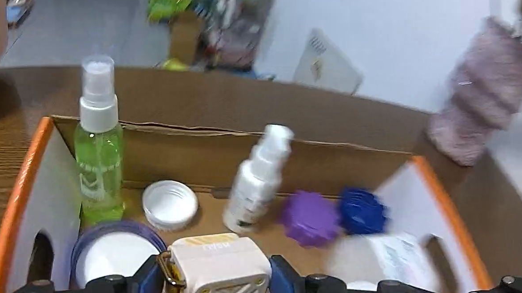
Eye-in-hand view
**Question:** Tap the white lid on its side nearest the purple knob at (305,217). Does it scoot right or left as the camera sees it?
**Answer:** left

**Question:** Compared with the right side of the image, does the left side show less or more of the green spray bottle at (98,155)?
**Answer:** more

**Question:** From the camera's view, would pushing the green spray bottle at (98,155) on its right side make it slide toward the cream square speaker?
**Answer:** no

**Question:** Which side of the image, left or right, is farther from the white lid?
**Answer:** right

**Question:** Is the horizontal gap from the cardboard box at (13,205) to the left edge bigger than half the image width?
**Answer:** no

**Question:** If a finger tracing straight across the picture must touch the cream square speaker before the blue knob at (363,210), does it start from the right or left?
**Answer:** left

